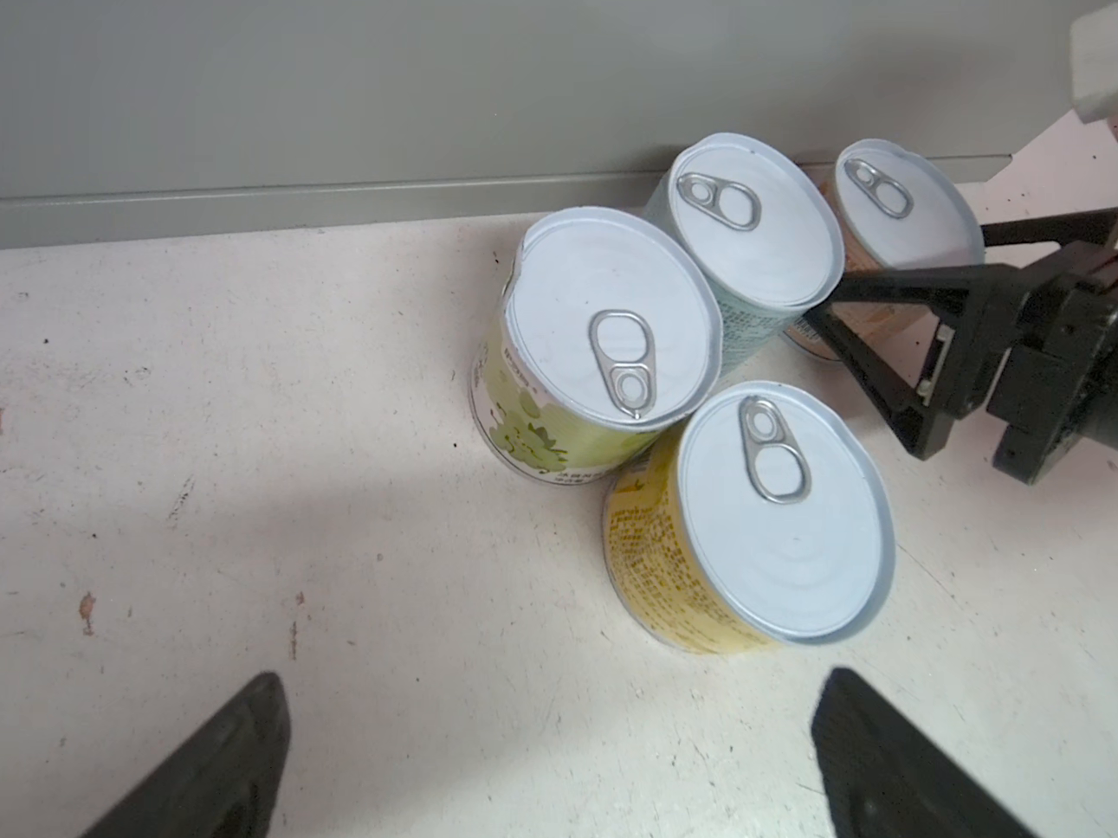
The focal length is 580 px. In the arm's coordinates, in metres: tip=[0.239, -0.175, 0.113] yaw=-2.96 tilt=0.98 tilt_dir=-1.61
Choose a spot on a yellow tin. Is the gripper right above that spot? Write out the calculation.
Yellow tin: at (785, 515)
Where the gripper would land: (445, 709)
Gap right in the image ≈ 0.088 m
Gap up in the image ≈ 0.047 m
Image right, in the arm's axes = (cos(yaw), sin(yaw)) = (cos(-2.96), sin(-2.96)) = (-0.984, -0.181)
Image up, in the arm's axes = (-sin(yaw), cos(yaw)) = (0.181, -0.984)
Move = gap right × image right + gap up × image up = 0.088 × (-0.984, -0.181) + 0.047 × (0.181, -0.984) = (-0.078, -0.062) m
Target = tip + move = (0.239, -0.175) + (-0.078, -0.062) = (0.161, -0.237) m
Length of the move = √((-0.078)² + (-0.062)²) = 0.100 m
Lined up (within 0.02 m)? 0.100 ≥ 0.02, so no
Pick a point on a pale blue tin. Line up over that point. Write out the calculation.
Pale blue tin: at (750, 219)
Where the gripper would land: (445, 709)
Gap right in the image ≈ 0.093 m
Gap up in the image ≈ 0.152 m
Image right, in the arm's axes = (cos(yaw), sin(yaw)) = (cos(-2.96), sin(-2.96)) = (-0.984, -0.181)
Image up, in the arm's axes = (-sin(yaw), cos(yaw)) = (0.181, -0.984)
Move = gap right × image right + gap up × image up = 0.093 × (-0.984, -0.181) + 0.152 × (0.181, -0.984) = (-0.064, -0.166) m
Target = tip + move = (0.239, -0.175) + (-0.064, -0.166) = (0.175, -0.341) m
Length of the move = √((-0.064)² + (-0.166)²) = 0.178 m
Lined up before moving (within 0.02 m)? 0.178 ≥ 0.02, so no
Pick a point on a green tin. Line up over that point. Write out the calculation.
Green tin: at (613, 336)
Where the gripper would land: (445, 709)
Gap right in the image ≈ 0.035 m
Gap up in the image ≈ 0.096 m
Image right, in the arm's axes = (cos(yaw), sin(yaw)) = (cos(-2.96), sin(-2.96)) = (-0.984, -0.181)
Image up, in the arm's axes = (-sin(yaw), cos(yaw)) = (0.181, -0.984)
Move = gap right × image right + gap up × image up = 0.035 × (-0.984, -0.181) + 0.096 × (0.181, -0.984) = (-0.017, -0.101) m
Target = tip + move = (0.239, -0.175) + (-0.017, -0.101) = (0.222, -0.276) m
Length of the move = √((-0.017)² + (-0.101)²) = 0.102 m
Lined up before moving (within 0.02 m)? 0.102 ≥ 0.02, so no
